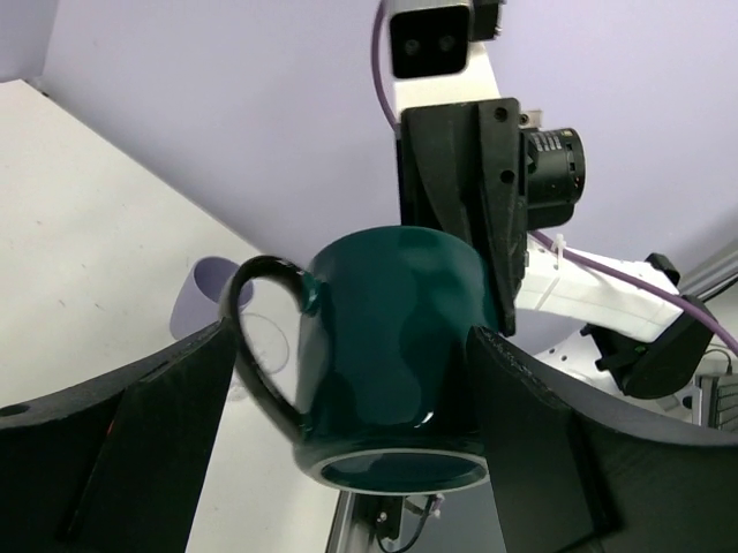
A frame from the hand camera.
Of the two, pixel x=407, y=187 and pixel x=388, y=129, which one is farther back? Reply in plain English. -> Pixel x=388, y=129 is deeper.
Looking at this photo, would you say pixel x=108, y=257 is nearer to the camera than pixel x=351, y=401? Write 1 for yes and 0 for no. -> 0
From this vantage point, how far off is pixel x=384, y=136? Reply in plain English. -> That's 0.677 meters.
